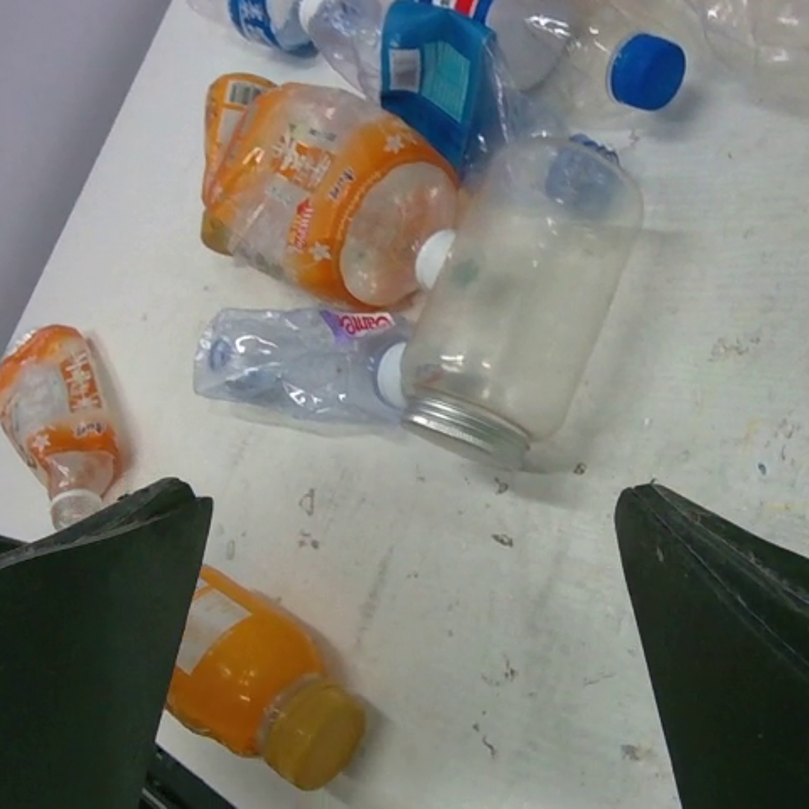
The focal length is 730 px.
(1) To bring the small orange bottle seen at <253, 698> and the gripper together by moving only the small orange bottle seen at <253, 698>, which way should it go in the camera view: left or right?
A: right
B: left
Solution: A: right
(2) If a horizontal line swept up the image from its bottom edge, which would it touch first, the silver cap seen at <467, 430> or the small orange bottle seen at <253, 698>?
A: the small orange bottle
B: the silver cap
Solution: A: the small orange bottle
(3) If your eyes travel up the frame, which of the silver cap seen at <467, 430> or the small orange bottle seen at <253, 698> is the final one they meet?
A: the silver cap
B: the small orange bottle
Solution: A: the silver cap
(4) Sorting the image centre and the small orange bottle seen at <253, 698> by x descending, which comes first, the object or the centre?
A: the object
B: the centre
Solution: B: the centre
